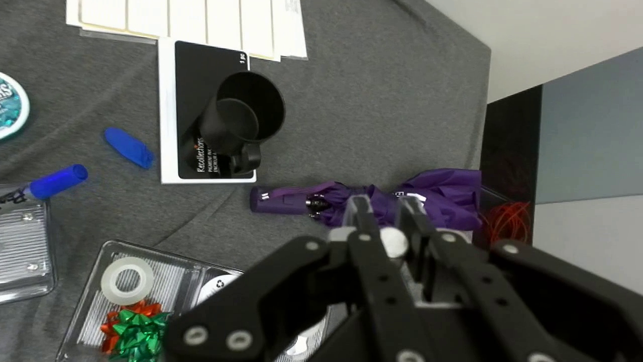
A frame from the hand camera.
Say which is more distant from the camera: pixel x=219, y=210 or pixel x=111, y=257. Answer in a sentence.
That's pixel x=219, y=210.
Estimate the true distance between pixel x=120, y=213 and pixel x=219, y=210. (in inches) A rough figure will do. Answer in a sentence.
It comes to 5 in.
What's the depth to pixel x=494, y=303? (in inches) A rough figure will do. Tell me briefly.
Approximately 3 in.
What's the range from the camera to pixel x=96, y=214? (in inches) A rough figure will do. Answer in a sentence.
It's roughly 17 in from the lens.
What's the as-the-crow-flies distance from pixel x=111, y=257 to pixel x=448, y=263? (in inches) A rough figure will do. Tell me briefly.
Best guess: 17 in.
